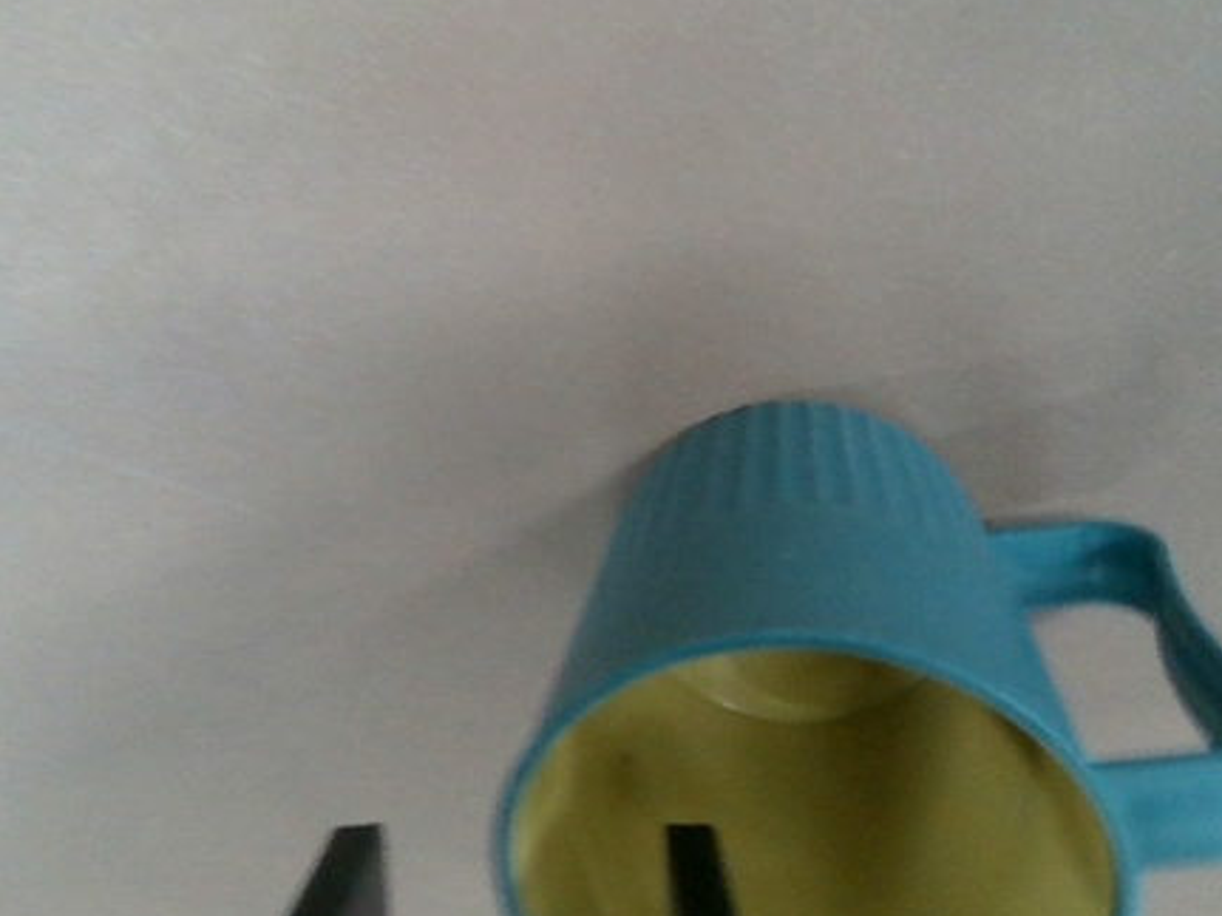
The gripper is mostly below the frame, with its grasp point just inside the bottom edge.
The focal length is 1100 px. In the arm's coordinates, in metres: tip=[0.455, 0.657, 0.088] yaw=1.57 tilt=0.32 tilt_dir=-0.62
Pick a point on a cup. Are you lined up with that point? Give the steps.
Cup: at (803, 673)
Where the gripper would land: (532, 850)
Gap right in the image ≈ 0.042 m
Gap up in the image ≈ -0.008 m (measured in the arm's xy plane; from this camera angle, the point appears above the landing spot)
Image right, in the arm's axes = (cos(yaw), sin(yaw)) = (cos(1.57), sin(1.57)) = (0.001, 1.000)
Image up, in the arm's axes = (-sin(yaw), cos(yaw)) = (-1.000, 0.001)
Move = gap right · image right + gap up · image up = 0.042 · (0.001, 1.000) + (-0.008) · (-1.000, 0.001) = (0.008, 0.042) m
New position = tip + move = (0.455, 0.657) + (0.008, 0.042) = (0.463, 0.699) m
Length of the move = √(0.008² + 0.042²) = 0.043 m
Lined up (within 0.02 m)? 0.043 ≥ 0.02, so no
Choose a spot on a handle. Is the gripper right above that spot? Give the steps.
Handle: at (1206, 803)
Where the gripper would land: (532, 850)
Gap right in the image ≈ 0.095 m
Gap up in the image ≈ 0.020 m
Image right, in the arm's axes = (cos(yaw), sin(yaw)) = (cos(1.57), sin(1.57)) = (0.001, 1.000)
Image up, in the arm's axes = (-sin(yaw), cos(yaw)) = (-1.000, 0.001)
Move = gap right · image right + gap up · image up = 0.095 · (0.001, 1.000) + 0.020 · (-1.000, 0.001) = (-0.020, 0.095) m
New position = tip + move = (0.455, 0.657) + (-0.020, 0.095) = (0.435, 0.752) m
Length of the move = √((-0.020)² + 0.095²) = 0.097 m
Lined up (within 0.02 m)? 0.097 ≥ 0.02, so no
